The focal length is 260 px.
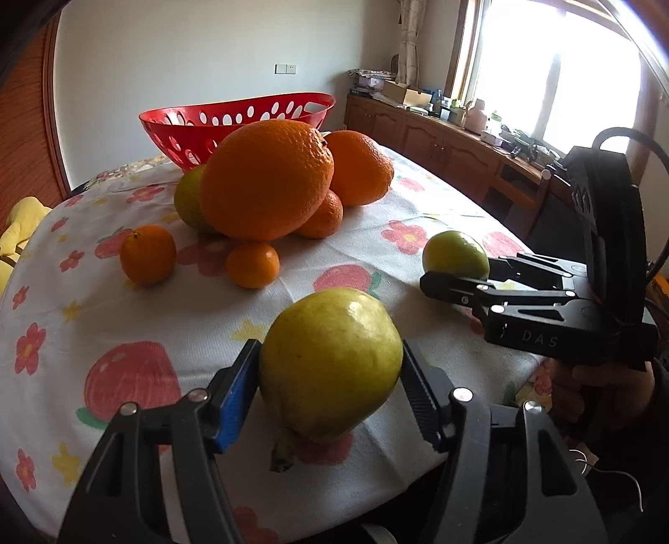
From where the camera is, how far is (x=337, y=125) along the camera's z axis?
206.2 cm

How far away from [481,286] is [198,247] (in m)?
0.214

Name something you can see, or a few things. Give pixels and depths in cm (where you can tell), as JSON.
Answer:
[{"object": "red perforated basket", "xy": [238, 121]}, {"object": "green fruit", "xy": [188, 201], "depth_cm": 17.5}, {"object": "flowered tablecloth", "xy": [138, 331], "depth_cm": 13.2}, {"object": "yellow-green pear", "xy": [330, 362], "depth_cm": 8.2}, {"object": "wooden sideboard", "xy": [452, 147], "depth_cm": 119.7}]

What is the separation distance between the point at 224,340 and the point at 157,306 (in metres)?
0.061

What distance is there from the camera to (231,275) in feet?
0.521

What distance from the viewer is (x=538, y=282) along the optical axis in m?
0.153

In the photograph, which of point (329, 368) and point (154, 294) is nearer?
point (329, 368)

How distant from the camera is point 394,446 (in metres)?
0.109

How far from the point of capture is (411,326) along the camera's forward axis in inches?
6.55

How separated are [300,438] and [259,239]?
4.62 inches

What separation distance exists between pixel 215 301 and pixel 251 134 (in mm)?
109

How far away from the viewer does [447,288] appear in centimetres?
15.8

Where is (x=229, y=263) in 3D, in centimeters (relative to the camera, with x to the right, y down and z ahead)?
(-6.7, -0.9, 15.8)

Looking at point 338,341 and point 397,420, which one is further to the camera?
point 397,420

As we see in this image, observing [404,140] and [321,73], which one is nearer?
[404,140]

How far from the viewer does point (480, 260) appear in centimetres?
16.4

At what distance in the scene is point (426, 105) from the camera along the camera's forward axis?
1434 millimetres

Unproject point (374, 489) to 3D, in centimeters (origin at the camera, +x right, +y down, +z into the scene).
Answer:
(2.0, 10.3, 9.2)
